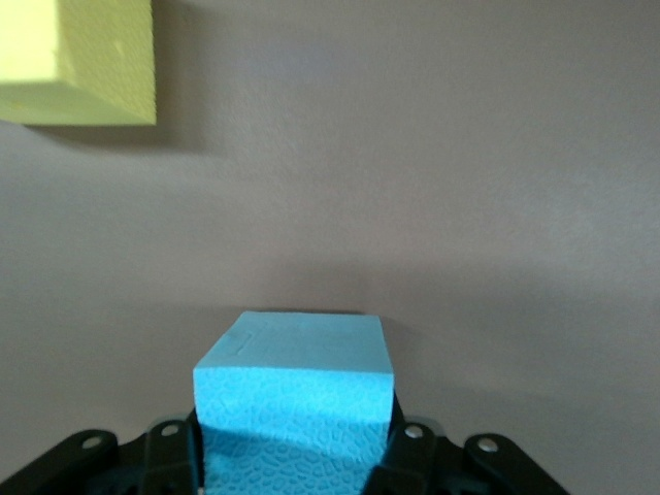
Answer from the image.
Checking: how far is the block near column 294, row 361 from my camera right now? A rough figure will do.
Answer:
About 13 cm.
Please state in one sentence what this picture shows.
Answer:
The picture shows a blue foam-like block between the black fingers of a gripper, with a yellow block partly visible on a plain grey surface.
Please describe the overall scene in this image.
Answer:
A black gripper reaches in from the bottom edge, with a textured light blue block positioned between its two fingers. A yellow block, cut off by the edge of the image, is visible in the upper left corner. The background is a plain, smooth grey surface on which soft shadows fall, and nothing else is in view.
